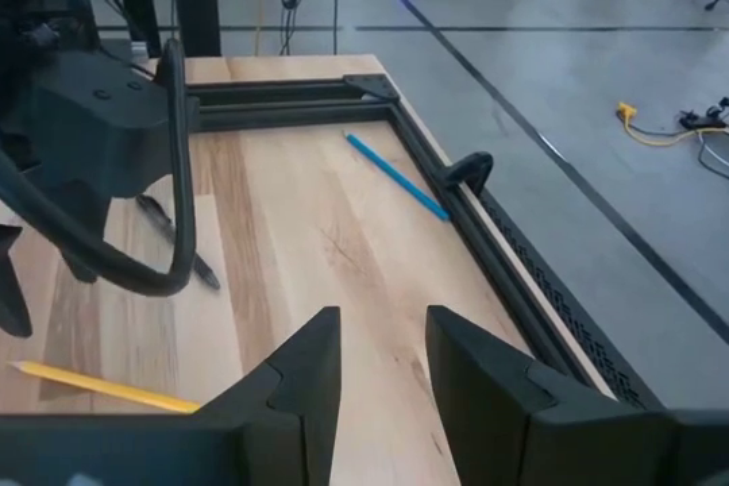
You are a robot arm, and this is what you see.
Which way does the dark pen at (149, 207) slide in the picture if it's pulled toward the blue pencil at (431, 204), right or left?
right
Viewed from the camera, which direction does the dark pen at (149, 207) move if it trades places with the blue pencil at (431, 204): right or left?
right
